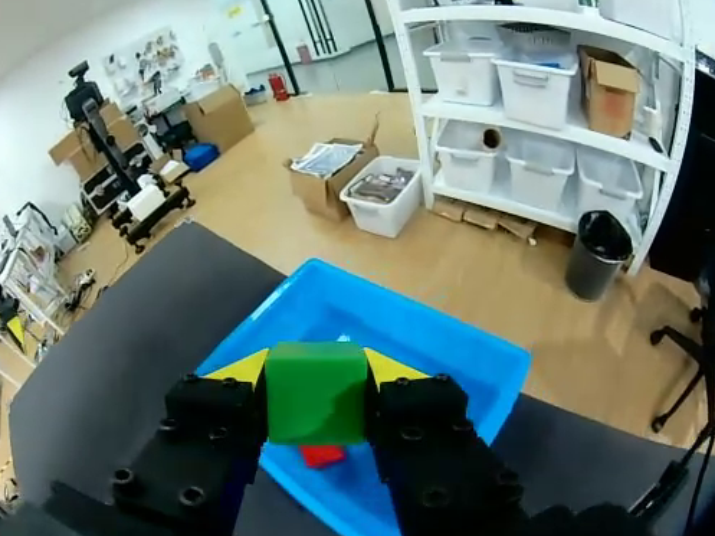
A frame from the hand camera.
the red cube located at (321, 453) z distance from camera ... 20.8 cm.
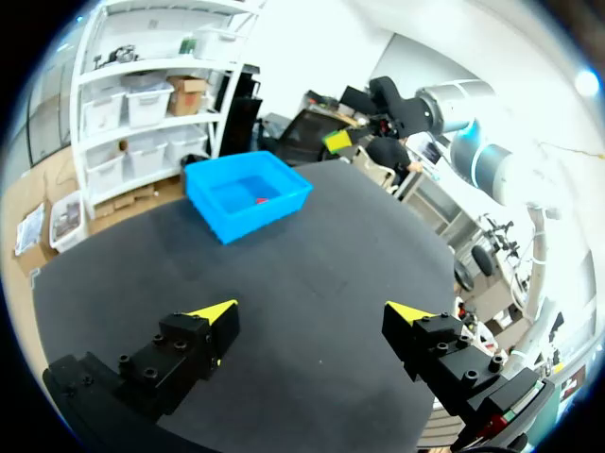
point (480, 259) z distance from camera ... 120.3 cm.
